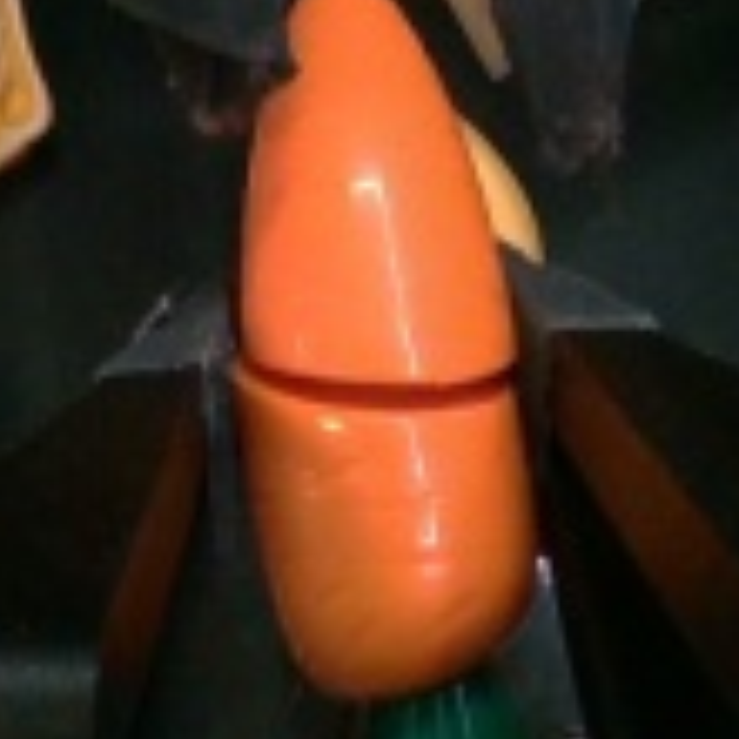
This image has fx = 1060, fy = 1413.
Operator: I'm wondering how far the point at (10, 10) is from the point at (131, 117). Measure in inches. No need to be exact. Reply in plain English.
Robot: Between the point at (131, 117) and the point at (10, 10), the distance is 2 inches.
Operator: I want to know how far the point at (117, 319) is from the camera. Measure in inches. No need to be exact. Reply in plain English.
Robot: The distance from the camera to the point at (117, 319) is 13 inches.
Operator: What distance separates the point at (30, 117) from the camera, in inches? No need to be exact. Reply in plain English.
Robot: The point at (30, 117) is at a depth of 13 inches.
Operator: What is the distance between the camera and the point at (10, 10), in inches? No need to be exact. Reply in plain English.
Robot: The point at (10, 10) appears at a camera distance of 13 inches.
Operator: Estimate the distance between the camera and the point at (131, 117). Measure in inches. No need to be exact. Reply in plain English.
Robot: In camera coordinates, the point at (131, 117) has a depth of 14 inches.
